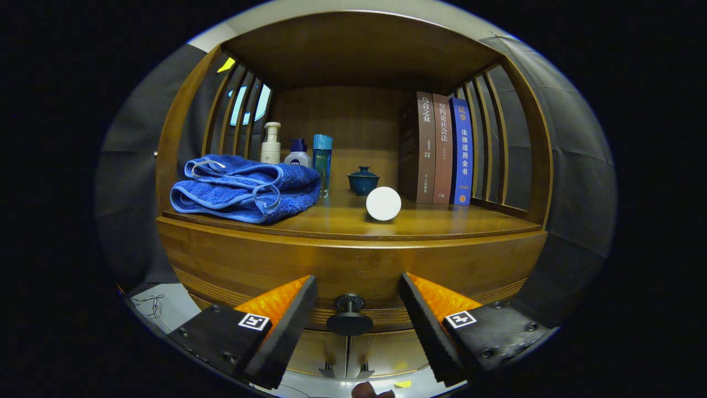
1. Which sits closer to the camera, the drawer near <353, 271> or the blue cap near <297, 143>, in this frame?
drawer
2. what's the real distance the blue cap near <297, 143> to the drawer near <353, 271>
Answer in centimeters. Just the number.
33
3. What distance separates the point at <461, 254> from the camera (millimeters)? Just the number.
136
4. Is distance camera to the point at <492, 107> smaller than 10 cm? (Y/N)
N.
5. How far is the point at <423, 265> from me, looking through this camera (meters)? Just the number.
0.14
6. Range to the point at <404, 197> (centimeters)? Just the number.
39
